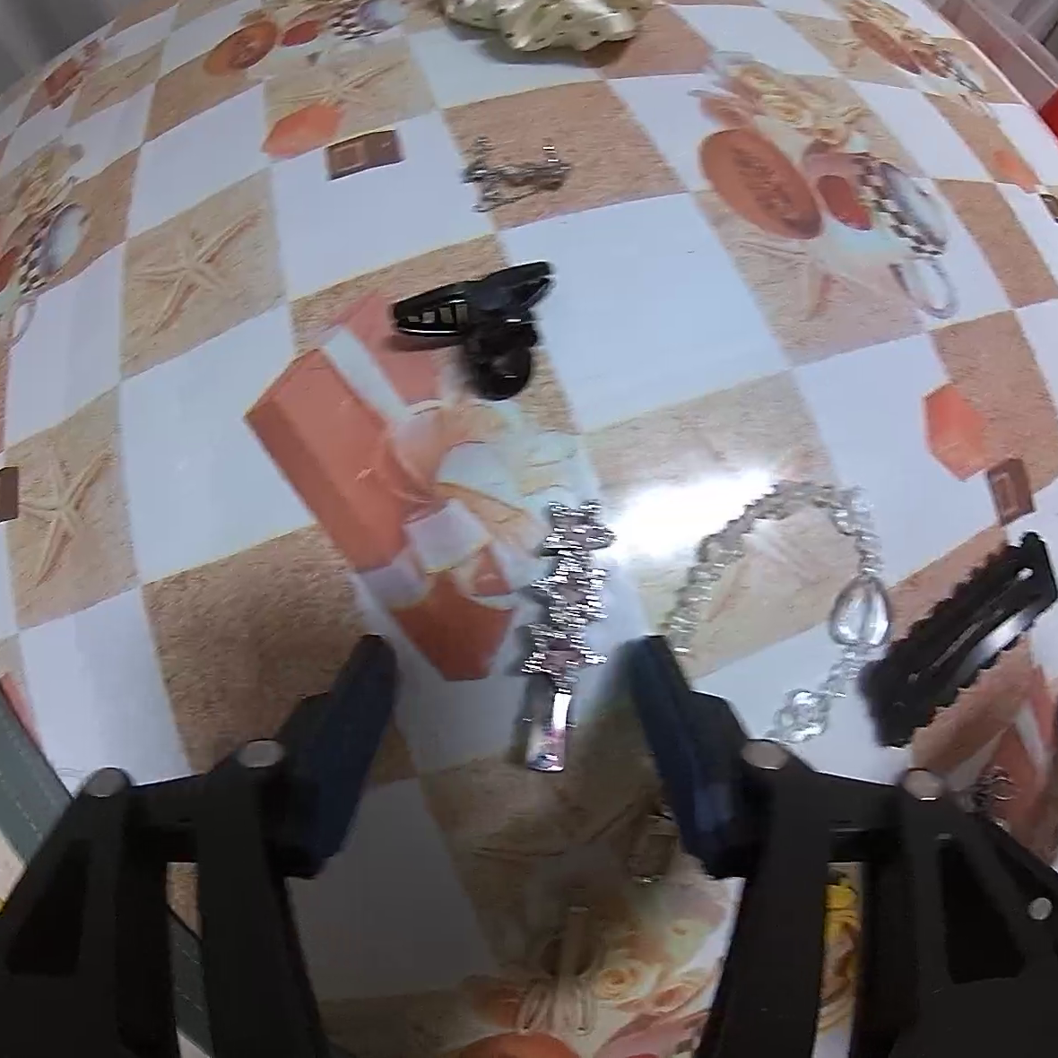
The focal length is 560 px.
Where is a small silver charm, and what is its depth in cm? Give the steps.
Location: (559, 654)
Edges: (552, 771), (581, 505)
Apparent size = sqrt((581 - 552)^2 + (771 - 505)^2) = 268 px
Actual size: about 6.4 cm
Distance from the camera = focal length * actual size / apparent size = 560 * 6.4 / 268 = 13.4 cm
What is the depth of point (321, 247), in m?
0.15
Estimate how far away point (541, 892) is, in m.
0.11
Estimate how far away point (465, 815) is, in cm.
11.7
